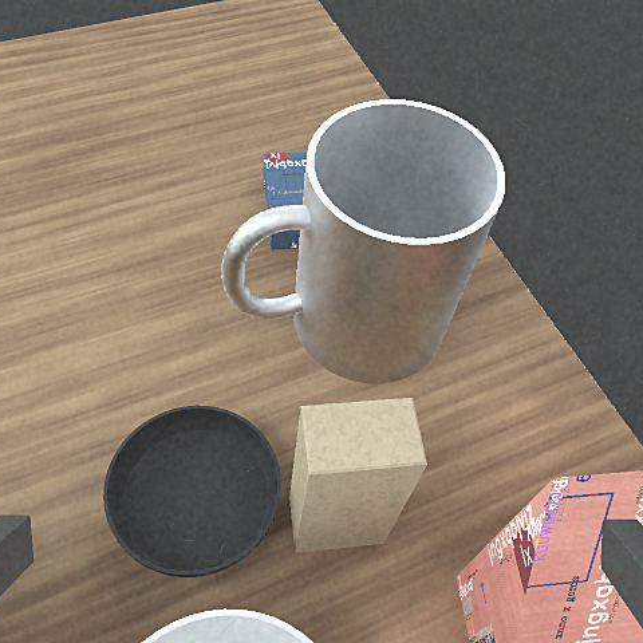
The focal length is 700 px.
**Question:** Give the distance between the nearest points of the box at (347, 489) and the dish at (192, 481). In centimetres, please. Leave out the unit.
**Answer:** 0.4

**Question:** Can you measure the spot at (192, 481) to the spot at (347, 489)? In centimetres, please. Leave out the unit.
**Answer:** 9.8

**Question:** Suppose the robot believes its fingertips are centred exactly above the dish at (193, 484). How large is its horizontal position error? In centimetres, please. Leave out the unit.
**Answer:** 7.9

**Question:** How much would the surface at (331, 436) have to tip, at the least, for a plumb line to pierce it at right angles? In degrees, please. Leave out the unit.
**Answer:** 0

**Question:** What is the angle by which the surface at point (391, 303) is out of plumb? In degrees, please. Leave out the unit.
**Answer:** 0

